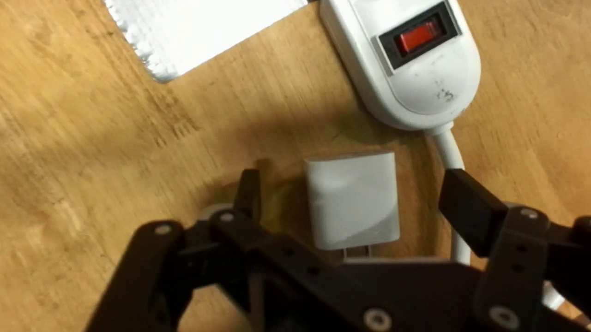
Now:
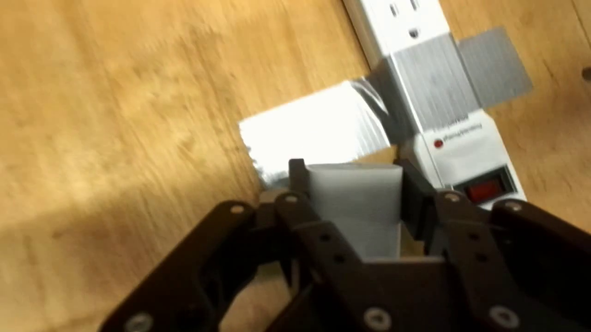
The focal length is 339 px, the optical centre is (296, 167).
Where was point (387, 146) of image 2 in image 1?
[304, 5]
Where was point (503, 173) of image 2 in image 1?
[443, 10]
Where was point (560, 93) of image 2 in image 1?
out of view
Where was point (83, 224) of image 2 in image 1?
out of view
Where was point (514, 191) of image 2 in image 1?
[458, 33]
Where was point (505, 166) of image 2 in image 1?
[445, 1]
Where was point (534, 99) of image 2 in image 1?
out of view
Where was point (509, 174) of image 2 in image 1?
[451, 11]
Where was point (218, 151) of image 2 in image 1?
[85, 40]
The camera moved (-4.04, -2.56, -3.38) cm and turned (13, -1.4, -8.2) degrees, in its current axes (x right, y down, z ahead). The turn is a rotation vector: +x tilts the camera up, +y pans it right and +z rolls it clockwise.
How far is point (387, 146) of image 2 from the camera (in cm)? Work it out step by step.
Match in image 1: (304, 5)
Lens distortion: small
Without the rotation = (304, 5) rotated by (-13, 1.4, 8.2) degrees = (327, 94)
Disparity in x = 327 - 387 = -60 px
Pixels from centre = 327 - 296 = 31 px
Depth = (focal length * move right - pixels from centre * move ahead) / disparity = (339 * (-4.04) - 31 * (-3.38)) / (-60) = (-1369.56 - (-104.78)) / (-60) = -1264.78 / (-60) = 21.1 cm
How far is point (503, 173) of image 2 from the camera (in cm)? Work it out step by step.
Match in image 1: (443, 10)
Lens distortion: small
Without the rotation = (443, 10) rotated by (-13, 1.4, 8.2) degrees = (457, 116)
Disparity in y = 116 - 173 = -57 px
Pixels from centre = 116 - 167 = -51 px
Depth = (focal length * move down - pixels from centre * move ahead) / disparity = (339 * (-2.56) - (-51) * (-3.38)) / (-57) = (-867.84 - 172.38) / (-57) = -1040.22 / (-57) = 18.2 cm
